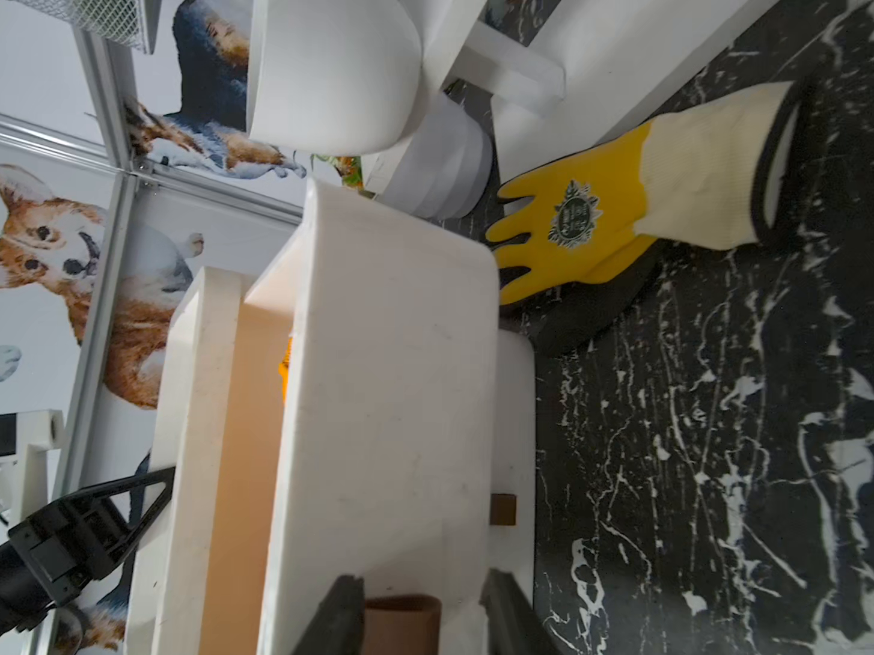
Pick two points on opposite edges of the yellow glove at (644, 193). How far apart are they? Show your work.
Actual size ≈ 20.9 cm
Edge pixels: (486, 235), (788, 155)
Size in the image = √((788 - 486)² + (235 - 155)²) = 312 px
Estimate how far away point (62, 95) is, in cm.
62.6
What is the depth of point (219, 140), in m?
0.68
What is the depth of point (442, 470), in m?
0.14
